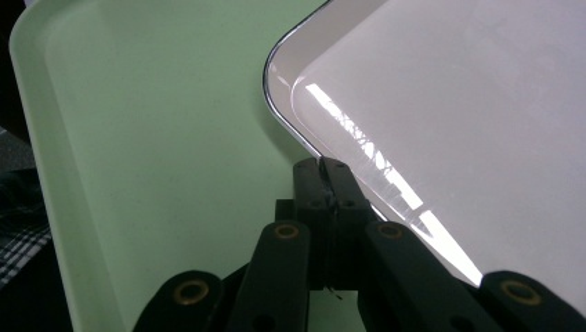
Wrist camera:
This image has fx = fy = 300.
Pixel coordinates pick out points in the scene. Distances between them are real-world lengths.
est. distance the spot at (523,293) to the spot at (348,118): 9.1 cm
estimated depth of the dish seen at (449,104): 12.7 cm
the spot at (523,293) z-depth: 5.5 cm
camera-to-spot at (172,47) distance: 16.7 cm
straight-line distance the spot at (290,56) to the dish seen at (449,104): 7.3 cm
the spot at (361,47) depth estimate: 14.4 cm
